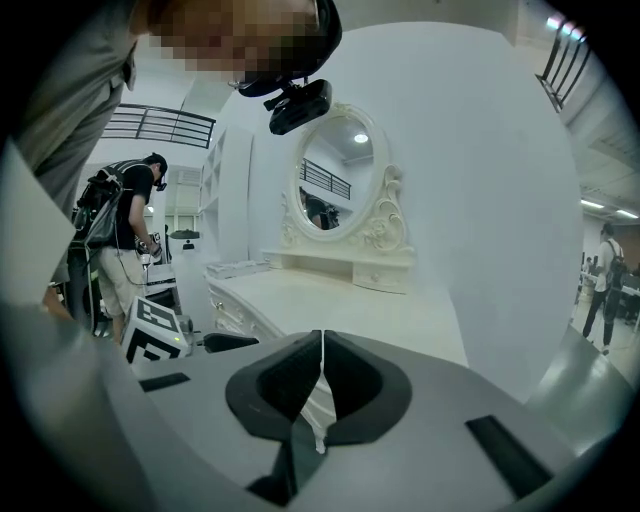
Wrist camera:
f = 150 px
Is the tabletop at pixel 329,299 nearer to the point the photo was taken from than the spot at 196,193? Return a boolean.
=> true
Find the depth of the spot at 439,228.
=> around 42.2 cm
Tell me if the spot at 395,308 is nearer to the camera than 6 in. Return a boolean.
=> false
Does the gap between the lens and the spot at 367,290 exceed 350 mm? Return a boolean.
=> true
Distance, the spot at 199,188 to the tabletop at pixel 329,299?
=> around 216.5 cm
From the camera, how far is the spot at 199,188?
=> around 150.4 cm
